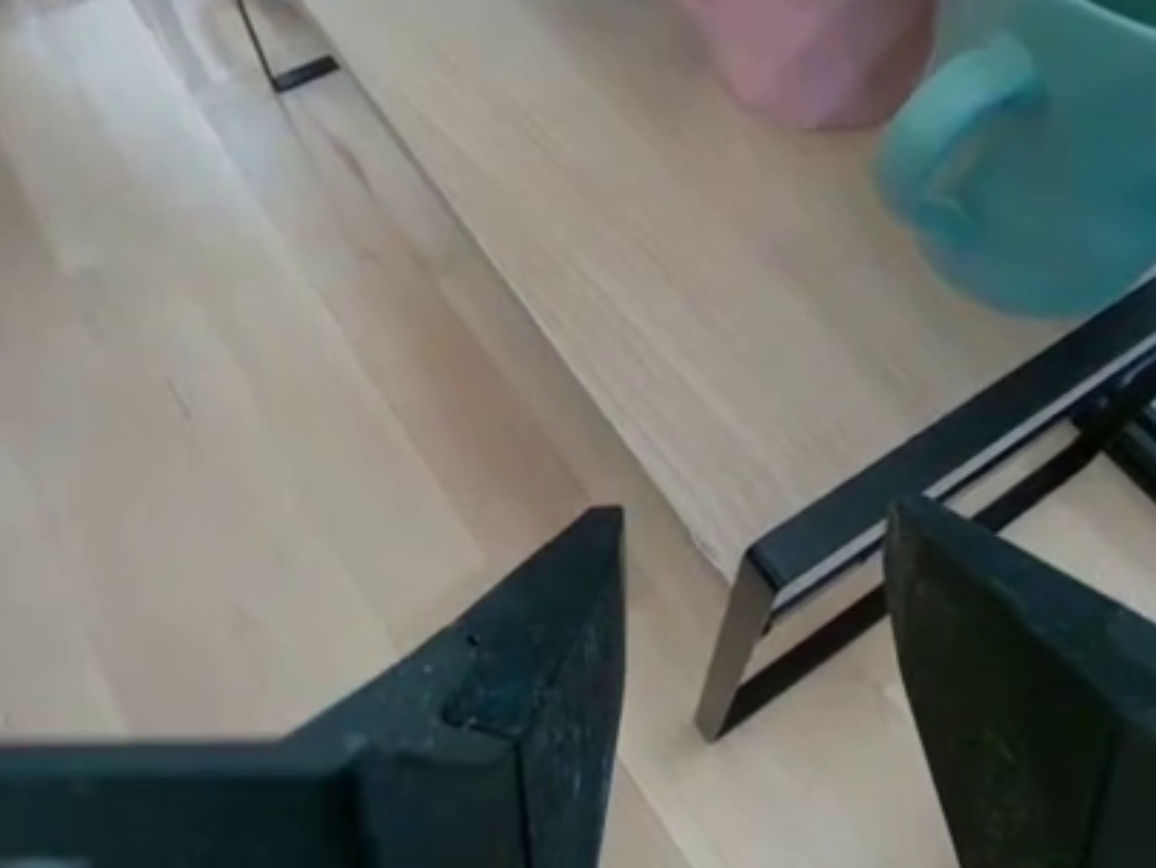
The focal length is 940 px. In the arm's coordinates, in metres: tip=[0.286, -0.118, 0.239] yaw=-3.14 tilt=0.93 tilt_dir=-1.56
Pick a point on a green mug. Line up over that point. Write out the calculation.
Green mug: pixel (1097, 67)
Where the gripper would land: (697, 845)
Error right in the picture: about 0.073 m
Error up in the picture: about 0.108 m
Picture right, in the arm's axes = (cos(yaw), sin(yaw)) = (cos(-3.14), sin(-3.14)) = (-1.000, -0.002)
Picture up, in the arm's axes = (-sin(yaw), cos(yaw)) = (0.002, -1.000)
Move = error right * picture right + error up * picture up = 0.073 * (-1.000, -0.002) + 0.108 * (0.002, -1.000) = (-0.073, -0.108) m
Target = tip + move = (0.286, -0.118) + (-0.073, -0.108) = (0.213, -0.226) m
Length of the move = sqrt((-0.073)^2 + (-0.108)^2) = 0.130 m
Lined up before the move (within 0.02 m)? 0.130 >= 0.02, so no
